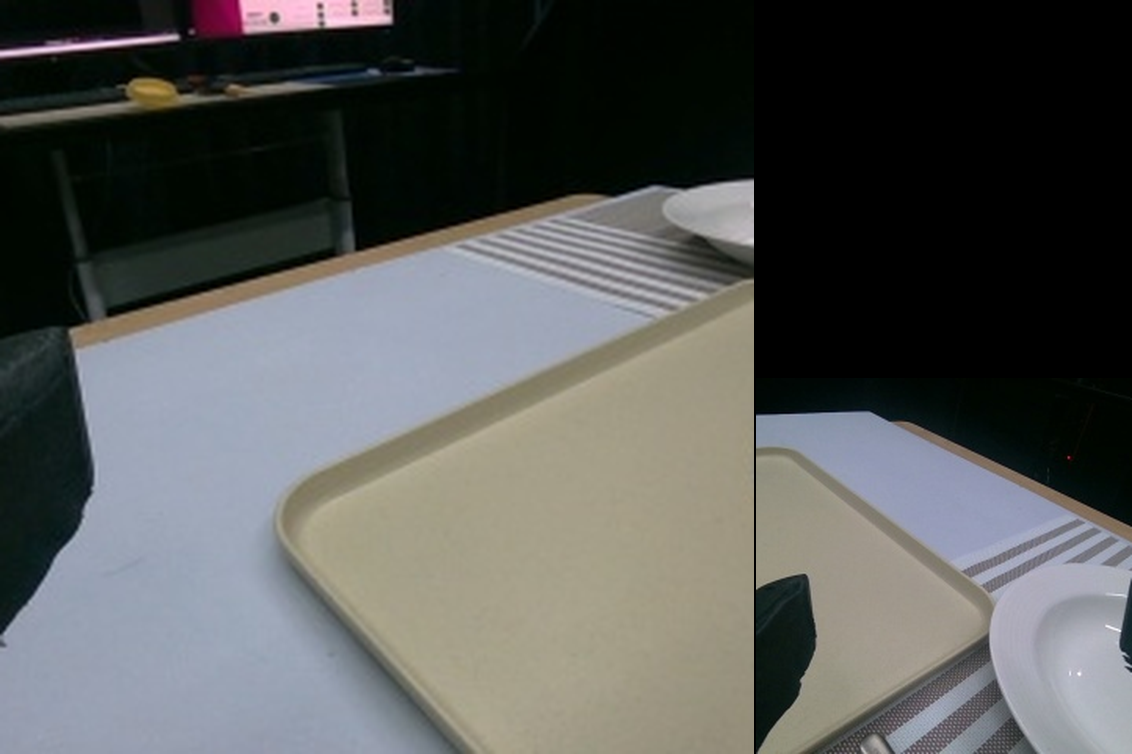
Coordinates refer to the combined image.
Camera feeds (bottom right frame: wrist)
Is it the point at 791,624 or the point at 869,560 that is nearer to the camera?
the point at 791,624

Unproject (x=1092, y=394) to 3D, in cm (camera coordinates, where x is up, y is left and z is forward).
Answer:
(60.8, -52.4, 121.0)

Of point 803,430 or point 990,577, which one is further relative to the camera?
point 803,430

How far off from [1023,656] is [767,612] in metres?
0.157

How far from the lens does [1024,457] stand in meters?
1.694

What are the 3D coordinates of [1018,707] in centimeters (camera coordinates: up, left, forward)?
(-6.8, -3.6, 16.4)

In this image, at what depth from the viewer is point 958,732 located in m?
0.182

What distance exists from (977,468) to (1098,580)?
31.5 cm

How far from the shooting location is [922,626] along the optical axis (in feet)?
0.778

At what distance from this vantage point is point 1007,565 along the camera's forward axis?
0.322m

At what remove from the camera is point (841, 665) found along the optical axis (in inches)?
7.88

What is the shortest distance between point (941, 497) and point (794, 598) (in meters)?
0.358

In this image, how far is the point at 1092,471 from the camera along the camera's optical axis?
1720 mm

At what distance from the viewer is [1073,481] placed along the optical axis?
1.810 meters

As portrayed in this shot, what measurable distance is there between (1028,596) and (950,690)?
0.083 metres

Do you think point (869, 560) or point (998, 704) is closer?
point (998, 704)

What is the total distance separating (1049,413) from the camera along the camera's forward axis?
154.3cm

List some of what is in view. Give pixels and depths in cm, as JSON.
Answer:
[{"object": "plate", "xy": [1082, 668], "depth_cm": 22.5}]
